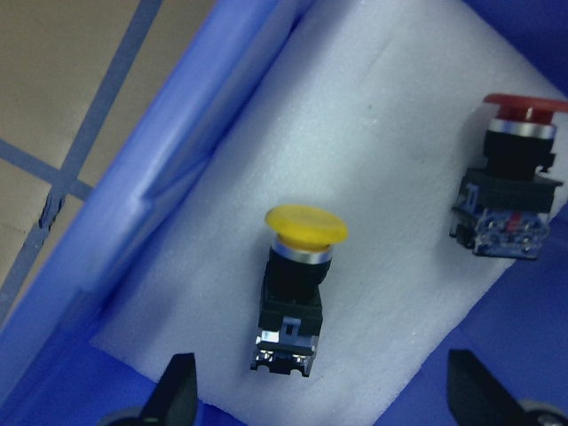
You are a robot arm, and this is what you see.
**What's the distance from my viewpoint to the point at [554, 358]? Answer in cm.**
17.6 cm

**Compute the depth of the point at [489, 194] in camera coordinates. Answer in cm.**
19.0 cm

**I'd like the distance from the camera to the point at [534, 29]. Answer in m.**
0.193 m

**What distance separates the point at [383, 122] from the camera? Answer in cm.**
20.3 cm

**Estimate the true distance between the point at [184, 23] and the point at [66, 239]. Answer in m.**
0.159 m

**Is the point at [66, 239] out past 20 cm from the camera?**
no

